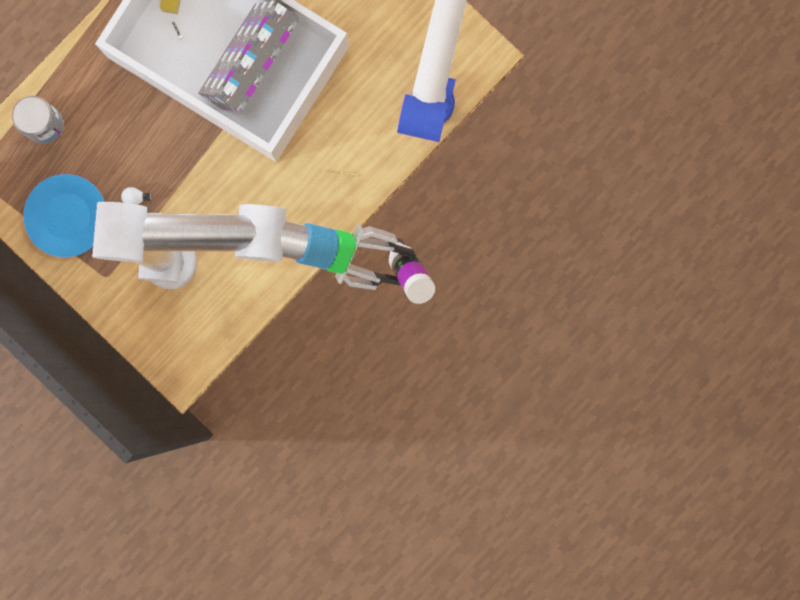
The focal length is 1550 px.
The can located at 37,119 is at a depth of 2.85 m.
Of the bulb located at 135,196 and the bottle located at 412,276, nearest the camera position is the bottle.
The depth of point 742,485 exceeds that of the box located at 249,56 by 1.04 m.
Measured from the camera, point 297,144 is 2.96 m away.
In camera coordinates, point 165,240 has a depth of 2.34 m.
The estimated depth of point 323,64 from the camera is 2.84 m.
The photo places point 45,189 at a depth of 2.94 m.
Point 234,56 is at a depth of 2.83 m.
